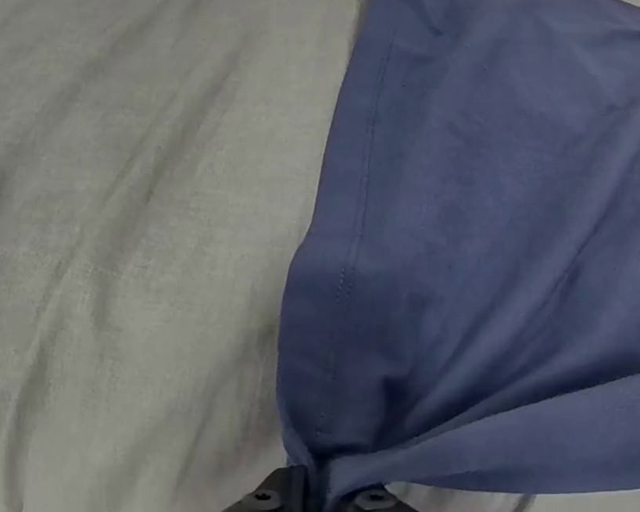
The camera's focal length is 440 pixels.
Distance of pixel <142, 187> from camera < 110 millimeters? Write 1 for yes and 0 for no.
0
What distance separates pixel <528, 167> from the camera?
189 millimeters.
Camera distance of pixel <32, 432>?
120 millimeters.
